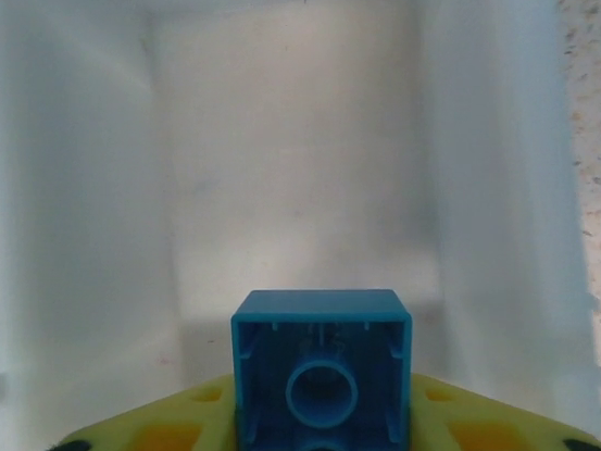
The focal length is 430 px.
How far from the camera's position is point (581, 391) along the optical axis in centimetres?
14.5

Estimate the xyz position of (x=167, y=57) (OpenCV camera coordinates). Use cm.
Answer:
(-5.1, -6.5, 16.7)

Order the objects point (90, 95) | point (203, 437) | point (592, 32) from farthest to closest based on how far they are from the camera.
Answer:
point (90, 95), point (592, 32), point (203, 437)

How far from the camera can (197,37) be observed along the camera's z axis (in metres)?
0.165

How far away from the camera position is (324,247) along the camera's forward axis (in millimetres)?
157

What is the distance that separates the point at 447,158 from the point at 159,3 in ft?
0.409

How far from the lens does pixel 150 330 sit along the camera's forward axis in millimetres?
164

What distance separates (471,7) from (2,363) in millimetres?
225

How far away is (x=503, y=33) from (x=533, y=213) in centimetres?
6.6

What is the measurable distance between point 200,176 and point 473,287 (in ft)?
0.358

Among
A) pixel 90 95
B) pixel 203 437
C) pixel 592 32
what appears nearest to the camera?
pixel 203 437

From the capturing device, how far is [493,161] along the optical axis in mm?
151

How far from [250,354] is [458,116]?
118 millimetres

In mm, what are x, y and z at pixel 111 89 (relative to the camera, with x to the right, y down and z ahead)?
(-73, -53, 169)

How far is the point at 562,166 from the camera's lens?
14.8 centimetres

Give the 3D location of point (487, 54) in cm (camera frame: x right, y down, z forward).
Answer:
(6.8, -6.2, 15.2)

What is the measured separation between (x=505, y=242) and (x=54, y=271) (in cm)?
17.2

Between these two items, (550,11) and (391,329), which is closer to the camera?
(391,329)

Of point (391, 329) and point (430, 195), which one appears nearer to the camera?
point (391, 329)

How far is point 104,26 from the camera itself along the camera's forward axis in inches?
6.69

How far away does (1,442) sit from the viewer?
0.553ft

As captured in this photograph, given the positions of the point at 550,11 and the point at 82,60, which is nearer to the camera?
the point at 550,11

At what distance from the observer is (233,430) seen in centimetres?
7.5
